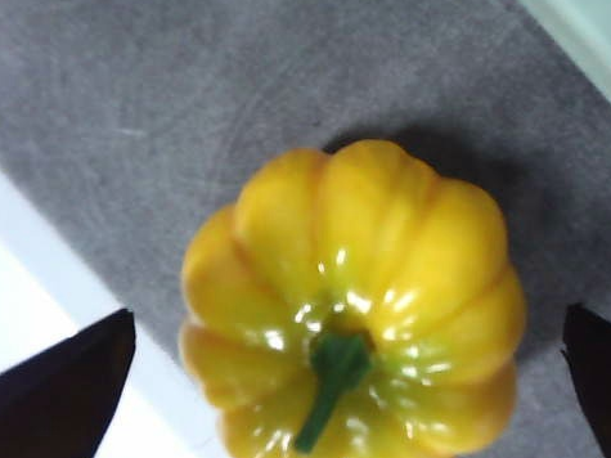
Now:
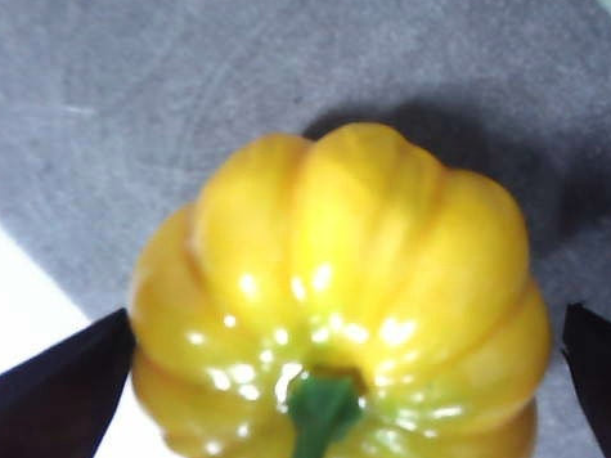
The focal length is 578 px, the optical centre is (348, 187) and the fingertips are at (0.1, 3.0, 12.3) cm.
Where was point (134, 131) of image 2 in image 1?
[178, 150]
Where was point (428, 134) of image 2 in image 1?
[428, 152]
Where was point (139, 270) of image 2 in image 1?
[192, 255]
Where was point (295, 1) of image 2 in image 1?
[316, 43]
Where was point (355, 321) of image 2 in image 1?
[366, 291]
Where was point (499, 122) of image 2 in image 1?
[486, 143]
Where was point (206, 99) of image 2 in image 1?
[240, 123]
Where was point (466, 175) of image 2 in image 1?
[455, 181]
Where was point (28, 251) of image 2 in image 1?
[81, 254]
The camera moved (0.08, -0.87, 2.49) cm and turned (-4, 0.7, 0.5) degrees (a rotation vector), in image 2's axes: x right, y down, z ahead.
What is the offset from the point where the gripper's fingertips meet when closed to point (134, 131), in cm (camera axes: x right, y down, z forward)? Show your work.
Match in image 1: (178, 150)
Lens distortion: small
Without the rotation = (178, 150) rotated by (4, -0.7, -0.5) degrees = (169, 111)
Shift in x = 169 − 134 = 35 px
Pixels from centre = 169 − 348 = -179 px
Depth = (focal length × move right − pixels from centre × move ahead) / shift = (578 × 0.08 − (-179) × 2.49) / 35 = (46.24 − (-445.71)) / 35 = 491.95 / 35 = 14.1 cm
Right of the camera = (x − centre x) × depth / focal length = (134 − 348) × 14.1 / 578 = -5.2 cm
Down from the camera = (y − centre y) × depth / focal length = (131 − 187) × 14.1 / 578 = -1.4 cm
From the fingertips = (right, down, depth) − fingertips = (-5.2, -1.4, 14.1) − (0.1, 3.0, 12.3) = (-5.3, -4.4, 1.8) cm
If I closed now, would that point be between the fingertips? no
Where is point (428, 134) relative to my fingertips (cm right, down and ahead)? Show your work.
Match in image 1: (428, 152)
Lens distortion: small
Without the rotation = (428, 152) rotated by (4, -0.7, -0.5) degrees = (421, 111)
Shift in y = 111 − 134 = -23 px
Pixels from centre = 111 − 187 = -76 px
Depth = (focal length × move down − pixels from centre × move ahead) / shift = (578 × (-0.87) − (-76) × 2.49) / (-23) = (-502.86 − (-189.24)) / (-23) = -313.62 / (-23) = 13.6 cm
Right of the camera = (x − centre x) × depth / focal length = (428 − 348) × 13.6 / 578 = 1.9 cm
Down from the camera = (y − centre y) × depth / focal length = (134 − 187) × 13.6 / 578 = -1.2 cm
From the fingertips = (right, down, depth) − fingertips = (1.9, -1.2, 13.6) − (0.1, 3.0, 12.3) = (1.8, -4.2, 1.3) cm
If I closed now, would that point be between the fingertips? no
